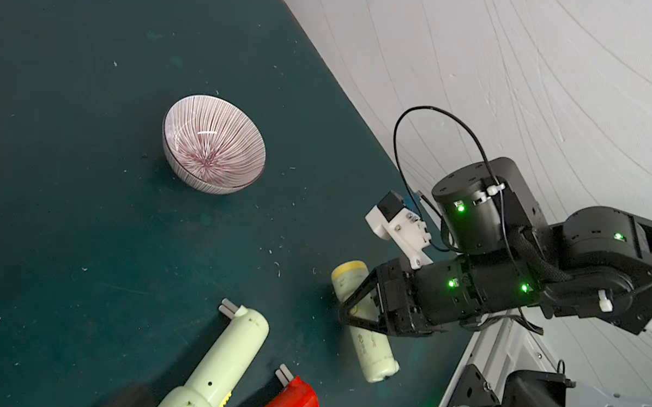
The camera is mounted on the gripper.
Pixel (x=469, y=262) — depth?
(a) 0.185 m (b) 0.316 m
b
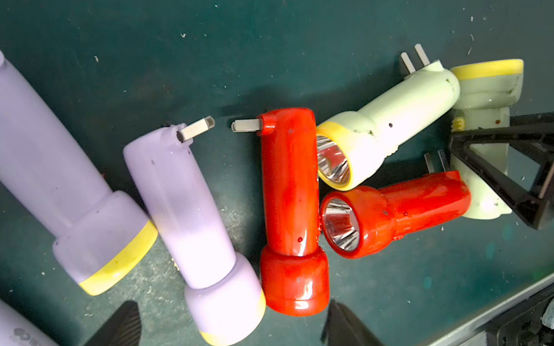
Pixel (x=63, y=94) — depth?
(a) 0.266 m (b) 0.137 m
b
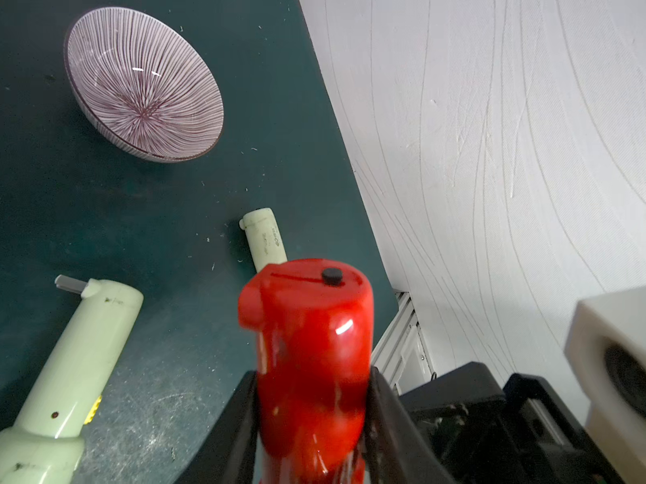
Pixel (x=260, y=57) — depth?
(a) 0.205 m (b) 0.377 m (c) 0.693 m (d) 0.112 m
b
